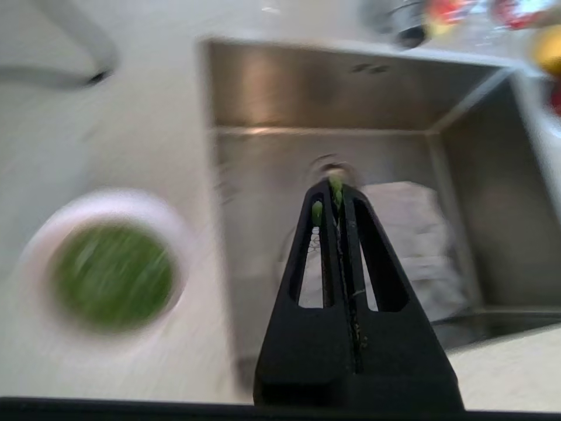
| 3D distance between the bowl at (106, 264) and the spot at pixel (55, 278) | 4 centimetres. |
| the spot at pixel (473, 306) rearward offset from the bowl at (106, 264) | 35 centimetres. |
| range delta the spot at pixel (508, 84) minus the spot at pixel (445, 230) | -10 centimetres. |
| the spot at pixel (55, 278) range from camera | 30 centimetres. |
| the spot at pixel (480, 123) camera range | 67 centimetres. |
